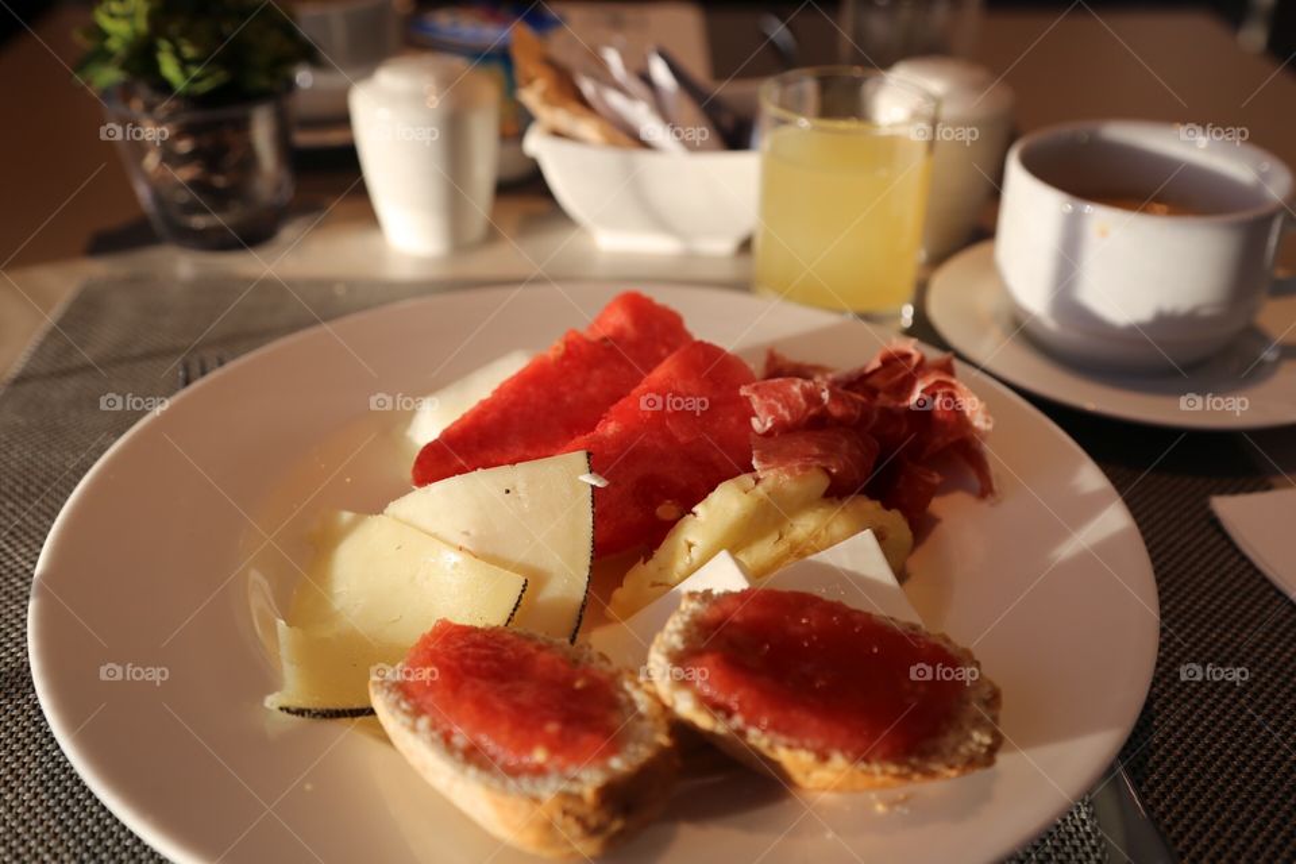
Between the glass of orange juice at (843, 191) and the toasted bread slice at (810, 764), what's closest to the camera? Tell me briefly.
The toasted bread slice, by the look of it.

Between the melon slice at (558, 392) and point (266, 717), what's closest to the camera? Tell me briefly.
Point (266, 717), by the look of it.

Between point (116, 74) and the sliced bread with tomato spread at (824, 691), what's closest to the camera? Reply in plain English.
The sliced bread with tomato spread at (824, 691), by the look of it.

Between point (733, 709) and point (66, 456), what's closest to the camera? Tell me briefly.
Point (733, 709), by the look of it.

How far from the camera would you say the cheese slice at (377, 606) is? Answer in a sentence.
That's 40.8cm.

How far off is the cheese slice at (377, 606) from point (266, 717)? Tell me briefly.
Close to 4.1cm.

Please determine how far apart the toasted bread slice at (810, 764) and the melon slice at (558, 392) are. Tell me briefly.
approx 14.8cm

